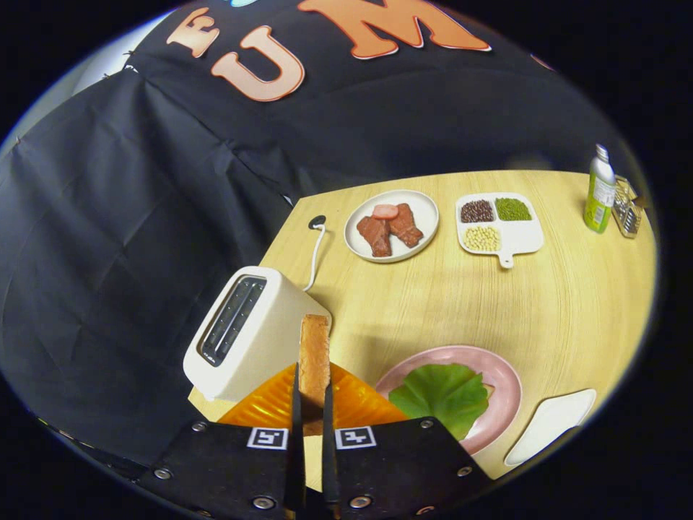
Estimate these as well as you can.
> Range to the point at <253, 222>? Answer in a sentence.
Relative to the camera, the point at <253, 222> sits at a depth of 97.7 cm.
> Based on this photo, what's the distance between the point at <435, 122> and the point at <415, 204>? Answer in a sentence.
The 3D distance between the point at <435, 122> and the point at <415, 204> comes to 29.3 cm.
> The point at <327, 206> is how far from the camera? Answer in a sentence.
The picture puts the point at <327, 206> at a depth of 68.9 cm.
> How far from the camera would you say the point at <307, 342> is? Answer in a sentence.
The point at <307, 342> has a depth from the camera of 12.5 cm.
> So how far away from us is the point at <383, 277> in this picture? Answer in a sentence.
From where the picture was taken, the point at <383, 277> is about 42.3 cm away.
> Farther one, the point at <435, 122> or the point at <491, 274>? Answer in a sentence.
Looking at the point at <435, 122> and the point at <491, 274>, the one further back is the point at <435, 122>.
> How far back from the lens is the point at <415, 204>? Answer in a sentence.
From the lens, the point at <415, 204> is about 50.2 cm away.
